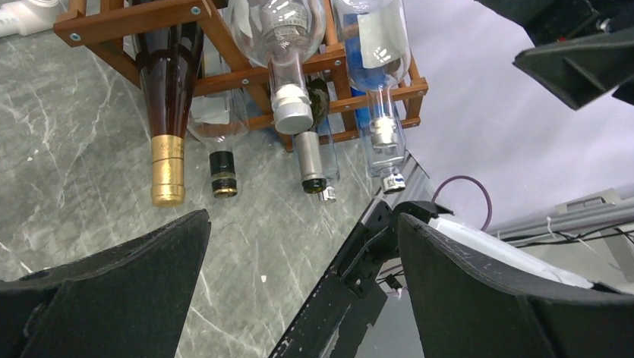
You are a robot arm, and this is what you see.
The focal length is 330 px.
How distant is the spot at 296,336 from the spot at 239,123?
[a] 15.1 cm
[b] 30.7 cm
b
What's the z-distance of the spot at 239,123 from the camera?
[a] 20.4 cm
[b] 44.2 cm
[c] 95.8 cm
[d] 9.4 cm
b
i need the depth for the spot at 83,218
[a] 50.4 cm
[b] 35.7 cm
[c] 25.4 cm
[d] 71.0 cm
b
If I'm looking through this camera, how far away is the spot at 180,309?
[a] 51.2 cm
[b] 11.8 cm
[c] 24.6 cm
b
hey which is further back, the spot at 444,339 or the spot at 583,42
[a] the spot at 583,42
[b] the spot at 444,339
a
Depth of the spot at 142,122 from the viewer?
[a] 43.5 cm
[b] 64.1 cm
a
